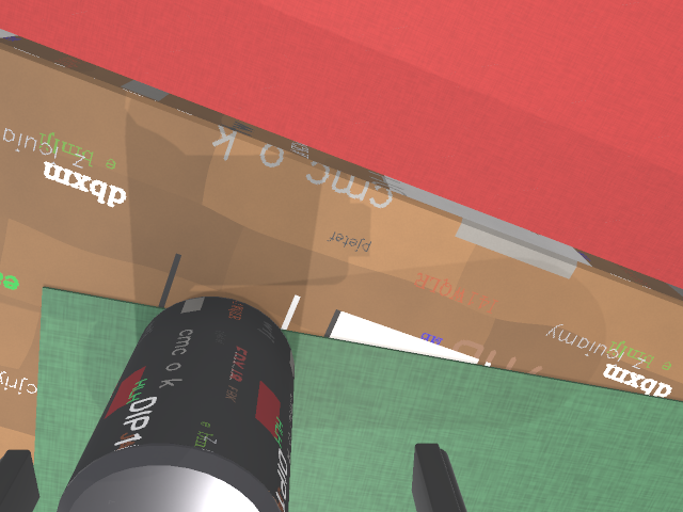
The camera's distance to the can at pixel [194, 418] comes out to 8.0 inches.
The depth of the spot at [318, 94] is 43.4 inches.
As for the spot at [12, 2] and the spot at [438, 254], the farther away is the spot at [12, 2].
